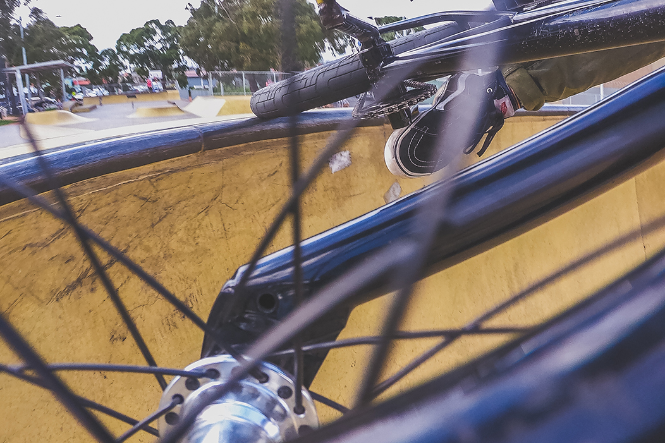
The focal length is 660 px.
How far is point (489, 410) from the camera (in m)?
0.270
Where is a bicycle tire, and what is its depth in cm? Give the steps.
Location: (332, 80)
Endpoints: (253, 110), (460, 28)
Size in pixels = √((460 − 253)² + (110 − 28)²) = 223 px
True size ≈ 28.1 cm
Distance = focal length × true size ÷ size in pixels = 660 × 28.1 ÷ 223 = 83.2 cm
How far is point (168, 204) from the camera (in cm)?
110.8
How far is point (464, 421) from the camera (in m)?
0.270
